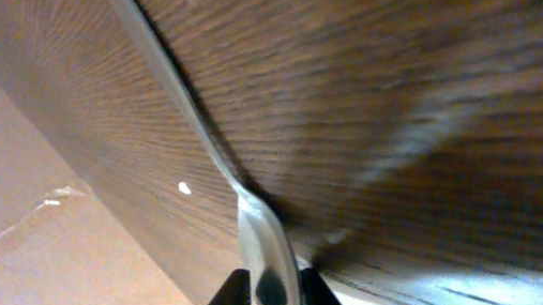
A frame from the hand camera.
Q1. How much further away from here is the surface at (29,275) than the surface at (374,270)?
a: 0.170 meters b: 0.316 meters c: 0.590 meters d: 0.091 meters
A1. b: 0.316 meters

Q2. Is the camera closer to the surface at (366,254) than to the surface at (59,87)?
a: Yes b: No
A2. a: Yes

Q3. Can you measure the surface at (29,275) to the surface at (149,182)?
a: 0.329 meters b: 0.532 meters
A3. a: 0.329 meters

Q4. Is it the surface at (144,63) or the surface at (149,182) that's farther from the camera?
a: the surface at (144,63) b: the surface at (149,182)
A4. b: the surface at (149,182)

